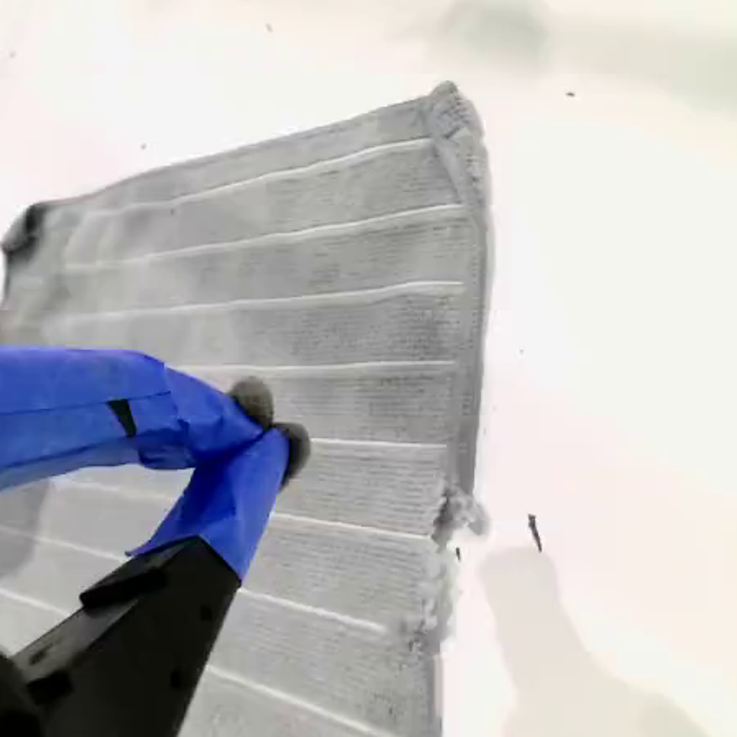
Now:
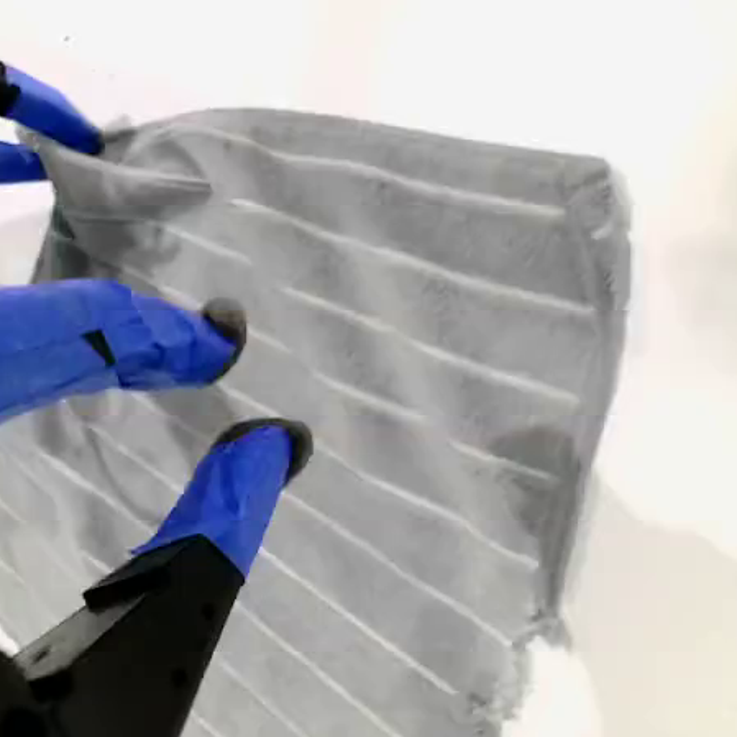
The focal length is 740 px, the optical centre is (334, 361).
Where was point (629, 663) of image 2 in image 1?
out of view
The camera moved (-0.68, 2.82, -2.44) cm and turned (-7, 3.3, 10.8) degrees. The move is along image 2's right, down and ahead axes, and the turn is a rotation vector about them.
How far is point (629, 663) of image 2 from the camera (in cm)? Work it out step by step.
Match in image 1: out of view, so can't triangulate
Depth by eye ≈ 18.5 cm
